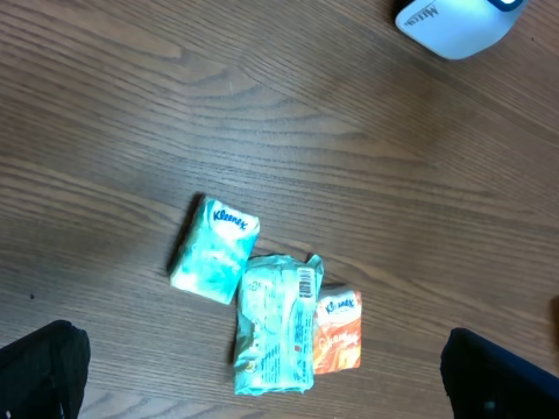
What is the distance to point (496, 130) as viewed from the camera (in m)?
0.432

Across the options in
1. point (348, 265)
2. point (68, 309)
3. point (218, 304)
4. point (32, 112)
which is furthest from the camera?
point (348, 265)

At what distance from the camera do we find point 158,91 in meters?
0.292

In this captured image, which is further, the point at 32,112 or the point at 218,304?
the point at 218,304

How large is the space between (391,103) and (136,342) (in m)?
0.321

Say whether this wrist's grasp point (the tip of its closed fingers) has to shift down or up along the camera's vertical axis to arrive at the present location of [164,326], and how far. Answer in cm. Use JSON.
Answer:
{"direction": "down", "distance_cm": 6.5}

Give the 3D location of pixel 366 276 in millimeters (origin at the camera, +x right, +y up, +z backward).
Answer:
(87, -68, -386)

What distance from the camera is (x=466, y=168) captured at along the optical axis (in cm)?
42.1

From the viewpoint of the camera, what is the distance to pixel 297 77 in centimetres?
33.5

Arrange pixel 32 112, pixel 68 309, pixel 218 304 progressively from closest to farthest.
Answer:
pixel 32 112
pixel 68 309
pixel 218 304

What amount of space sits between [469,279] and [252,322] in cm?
26.9

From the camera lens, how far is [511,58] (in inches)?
16.86

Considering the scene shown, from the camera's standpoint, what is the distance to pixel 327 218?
36.2 centimetres

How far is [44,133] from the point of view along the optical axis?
265 millimetres

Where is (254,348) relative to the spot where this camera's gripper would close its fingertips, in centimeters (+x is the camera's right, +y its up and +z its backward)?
(-1.6, -8.4, -22.4)

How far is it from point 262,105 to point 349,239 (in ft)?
0.501

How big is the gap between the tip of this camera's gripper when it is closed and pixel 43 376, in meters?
0.048

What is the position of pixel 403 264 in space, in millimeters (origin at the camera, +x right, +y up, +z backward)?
(129, -58, -402)

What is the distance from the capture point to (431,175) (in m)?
0.403

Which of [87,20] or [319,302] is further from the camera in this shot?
[319,302]

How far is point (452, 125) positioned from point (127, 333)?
376 millimetres

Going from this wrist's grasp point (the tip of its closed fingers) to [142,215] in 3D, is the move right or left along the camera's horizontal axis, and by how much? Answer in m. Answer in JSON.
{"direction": "left", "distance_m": 0.104}

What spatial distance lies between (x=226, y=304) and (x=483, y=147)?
32.9cm

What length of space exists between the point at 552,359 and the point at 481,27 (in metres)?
0.439

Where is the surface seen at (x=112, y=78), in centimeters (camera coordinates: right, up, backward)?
(-12.6, 9.9, -27.9)

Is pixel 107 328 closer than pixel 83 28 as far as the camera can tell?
No

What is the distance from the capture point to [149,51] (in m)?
0.287
